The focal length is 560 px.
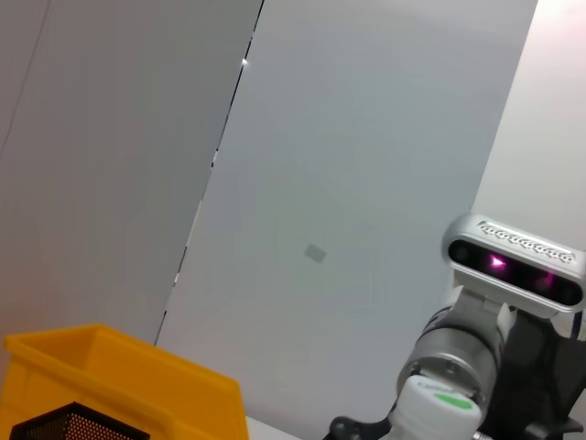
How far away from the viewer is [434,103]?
32.71 inches

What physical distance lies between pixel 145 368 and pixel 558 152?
1741 millimetres

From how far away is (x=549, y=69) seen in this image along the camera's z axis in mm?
1799

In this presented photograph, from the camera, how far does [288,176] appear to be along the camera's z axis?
85.6 centimetres

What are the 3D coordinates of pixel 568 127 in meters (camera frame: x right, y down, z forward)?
(0.927, -0.311, 1.854)

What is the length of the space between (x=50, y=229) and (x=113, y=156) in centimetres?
11.1

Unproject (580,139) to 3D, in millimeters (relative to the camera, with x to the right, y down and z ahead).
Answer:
(983, -276, 1881)

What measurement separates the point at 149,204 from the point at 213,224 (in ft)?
0.490

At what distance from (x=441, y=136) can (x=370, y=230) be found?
0.174 meters

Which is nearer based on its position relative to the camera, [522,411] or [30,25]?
[30,25]

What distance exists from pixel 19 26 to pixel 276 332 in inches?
21.48

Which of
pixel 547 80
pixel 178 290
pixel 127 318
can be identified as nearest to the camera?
pixel 127 318

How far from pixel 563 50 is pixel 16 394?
1.842 m

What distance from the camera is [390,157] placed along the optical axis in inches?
32.89

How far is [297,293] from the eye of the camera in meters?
0.848

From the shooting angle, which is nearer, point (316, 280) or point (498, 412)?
point (316, 280)

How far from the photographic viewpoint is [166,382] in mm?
593

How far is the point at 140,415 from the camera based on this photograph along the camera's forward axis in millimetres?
456

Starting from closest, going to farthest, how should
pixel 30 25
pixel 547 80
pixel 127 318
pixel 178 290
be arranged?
pixel 30 25
pixel 127 318
pixel 178 290
pixel 547 80

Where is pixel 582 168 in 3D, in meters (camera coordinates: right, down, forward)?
(1.000, -0.182, 1.901)

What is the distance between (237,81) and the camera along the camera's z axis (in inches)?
34.31

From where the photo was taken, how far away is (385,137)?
32.99 inches

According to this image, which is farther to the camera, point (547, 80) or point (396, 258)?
point (547, 80)
